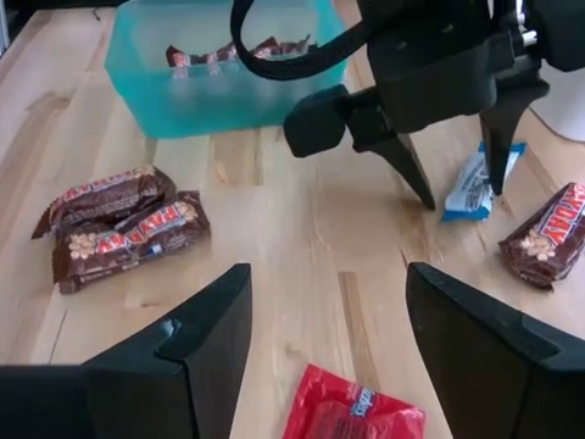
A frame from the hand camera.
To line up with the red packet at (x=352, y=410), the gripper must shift right.
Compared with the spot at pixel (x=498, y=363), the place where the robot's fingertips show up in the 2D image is higher.
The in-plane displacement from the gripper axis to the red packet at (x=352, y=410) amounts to 14 millimeters to the right and 102 millimeters down.
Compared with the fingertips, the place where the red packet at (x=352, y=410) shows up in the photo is lower.
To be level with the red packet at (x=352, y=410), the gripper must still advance 54 millimeters.
